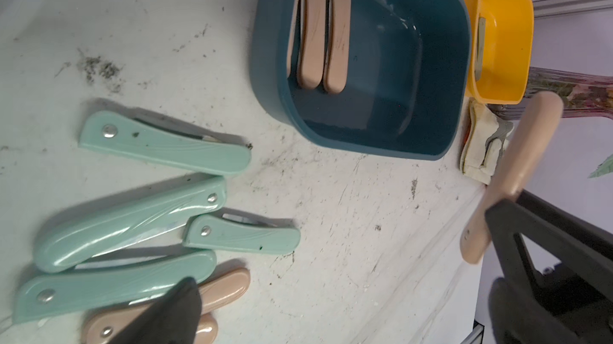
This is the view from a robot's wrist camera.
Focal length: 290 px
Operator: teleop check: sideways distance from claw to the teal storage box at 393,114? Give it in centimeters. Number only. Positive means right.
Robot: 5.4
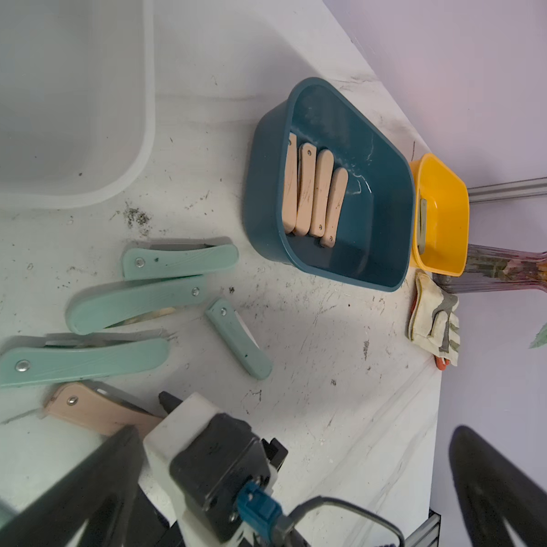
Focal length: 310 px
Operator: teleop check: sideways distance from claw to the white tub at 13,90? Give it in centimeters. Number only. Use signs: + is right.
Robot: -16.6
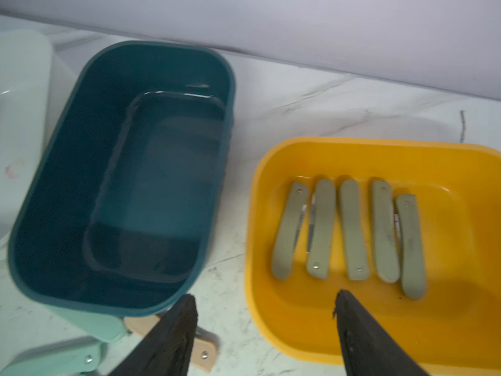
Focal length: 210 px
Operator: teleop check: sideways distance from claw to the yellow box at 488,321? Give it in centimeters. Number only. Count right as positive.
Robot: 21.2
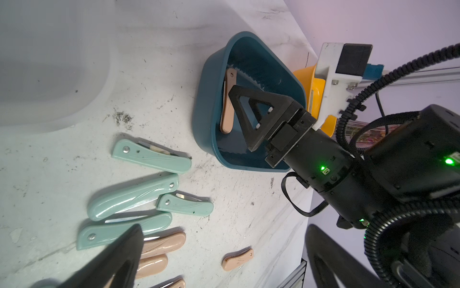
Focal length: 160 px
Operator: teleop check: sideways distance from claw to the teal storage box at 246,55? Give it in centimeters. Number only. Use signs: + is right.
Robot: 3.1
